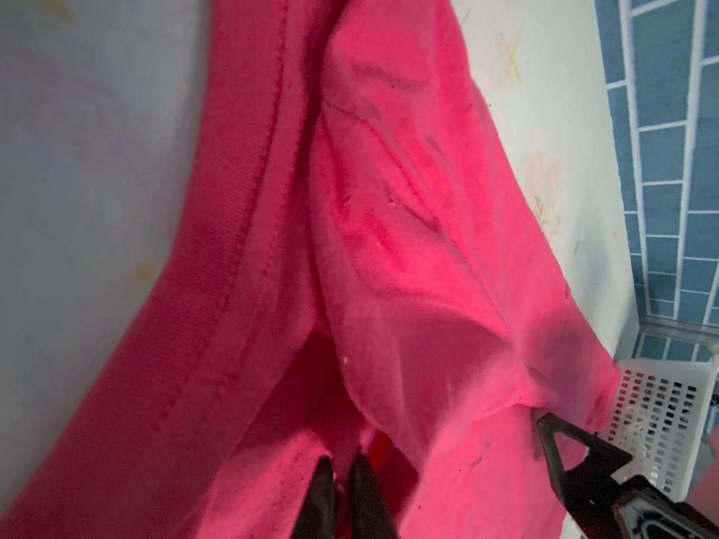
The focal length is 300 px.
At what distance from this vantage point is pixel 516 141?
193 mm

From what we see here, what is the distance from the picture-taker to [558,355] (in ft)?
0.901

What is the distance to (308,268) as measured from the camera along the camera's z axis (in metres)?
0.088

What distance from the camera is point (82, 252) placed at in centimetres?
6.2

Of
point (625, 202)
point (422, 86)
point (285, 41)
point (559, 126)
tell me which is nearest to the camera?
point (285, 41)

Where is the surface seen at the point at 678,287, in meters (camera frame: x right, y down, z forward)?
(0.576, 0.033, 0.583)

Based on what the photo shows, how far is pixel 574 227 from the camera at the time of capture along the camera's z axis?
287 mm

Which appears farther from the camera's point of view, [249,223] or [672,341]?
[672,341]

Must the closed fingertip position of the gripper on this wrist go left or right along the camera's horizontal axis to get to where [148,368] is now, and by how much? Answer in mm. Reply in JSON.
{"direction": "left", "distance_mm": 40}

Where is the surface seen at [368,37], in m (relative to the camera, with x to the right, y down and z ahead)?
(0.002, -0.060, 0.090)

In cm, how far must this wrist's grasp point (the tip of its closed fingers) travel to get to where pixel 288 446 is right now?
1.7

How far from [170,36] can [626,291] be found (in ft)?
2.122

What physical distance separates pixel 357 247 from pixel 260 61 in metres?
0.051

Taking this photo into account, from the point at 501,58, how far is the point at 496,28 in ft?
0.044

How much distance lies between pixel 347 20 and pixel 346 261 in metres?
0.060

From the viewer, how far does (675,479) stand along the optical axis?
0.420 metres

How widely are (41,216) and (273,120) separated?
0.054 meters

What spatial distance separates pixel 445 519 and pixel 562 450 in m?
0.150

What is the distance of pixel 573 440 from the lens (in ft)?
0.810

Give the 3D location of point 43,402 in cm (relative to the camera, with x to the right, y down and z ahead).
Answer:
(-6.8, 2.7, 5.9)

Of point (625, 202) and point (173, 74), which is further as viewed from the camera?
point (625, 202)

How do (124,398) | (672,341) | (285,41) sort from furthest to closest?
(672,341)
(285,41)
(124,398)

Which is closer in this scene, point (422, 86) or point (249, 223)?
point (249, 223)

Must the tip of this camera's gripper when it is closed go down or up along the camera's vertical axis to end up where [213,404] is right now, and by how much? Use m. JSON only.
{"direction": "up", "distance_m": 0.027}

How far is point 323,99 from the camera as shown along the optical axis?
0.087 meters

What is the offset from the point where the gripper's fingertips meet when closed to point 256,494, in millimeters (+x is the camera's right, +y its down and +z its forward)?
(-25, 6, -4)

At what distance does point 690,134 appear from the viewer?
34.0 centimetres
